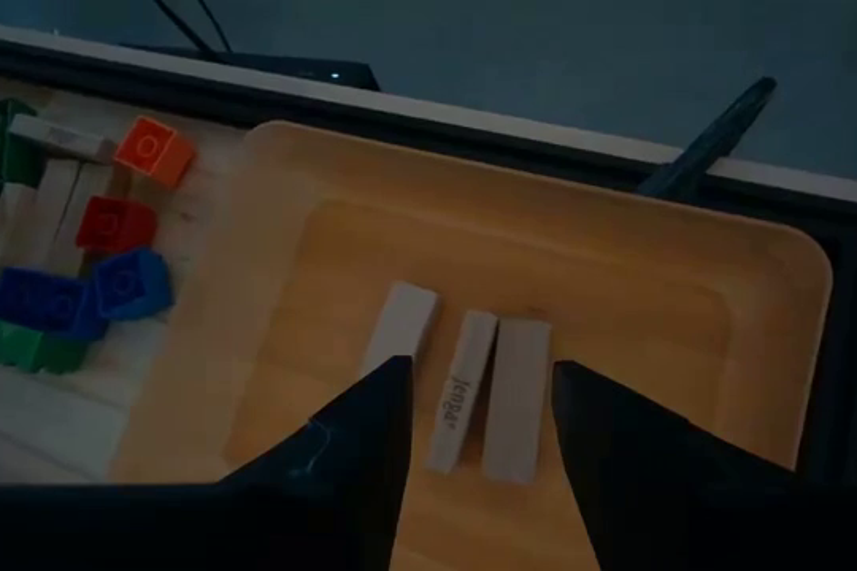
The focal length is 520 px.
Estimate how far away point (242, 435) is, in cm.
28.3
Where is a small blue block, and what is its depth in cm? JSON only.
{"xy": [129, 275], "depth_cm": 29.1}
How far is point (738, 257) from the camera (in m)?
0.228
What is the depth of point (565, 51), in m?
1.223
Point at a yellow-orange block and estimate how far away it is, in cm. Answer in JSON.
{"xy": [154, 151], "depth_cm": 31.0}
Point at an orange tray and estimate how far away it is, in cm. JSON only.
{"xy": [680, 291], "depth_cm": 25.6}
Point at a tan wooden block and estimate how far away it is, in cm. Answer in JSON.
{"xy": [510, 433], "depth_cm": 23.9}
